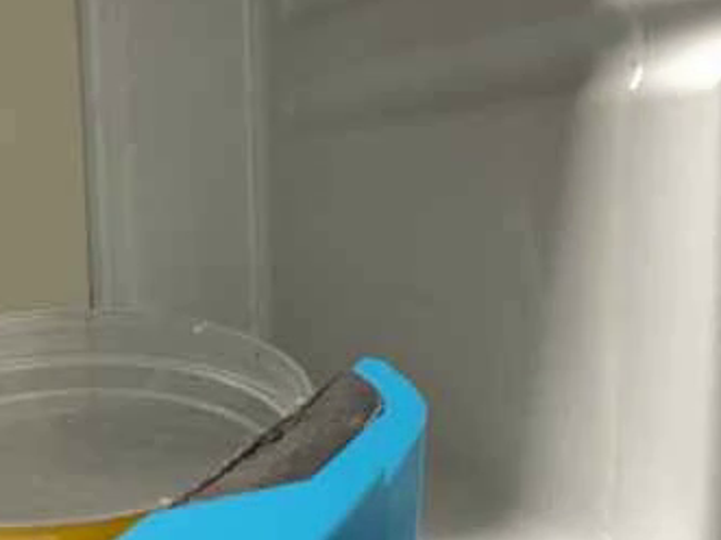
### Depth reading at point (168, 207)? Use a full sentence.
Measured from the camera, point (168, 207) is 42.2 centimetres away.

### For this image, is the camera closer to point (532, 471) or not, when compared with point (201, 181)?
yes

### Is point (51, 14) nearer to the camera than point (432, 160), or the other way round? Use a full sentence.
Of point (432, 160) and point (51, 14), the lower depth value goes to point (432, 160).

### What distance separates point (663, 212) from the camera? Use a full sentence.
The camera sees point (663, 212) at a depth of 22.9 centimetres.

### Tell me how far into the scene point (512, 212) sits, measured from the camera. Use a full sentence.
Measured from the camera, point (512, 212) is 28.3 centimetres away.

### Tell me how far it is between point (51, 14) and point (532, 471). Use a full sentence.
Measured point to point, point (51, 14) and point (532, 471) are 25.8 centimetres apart.

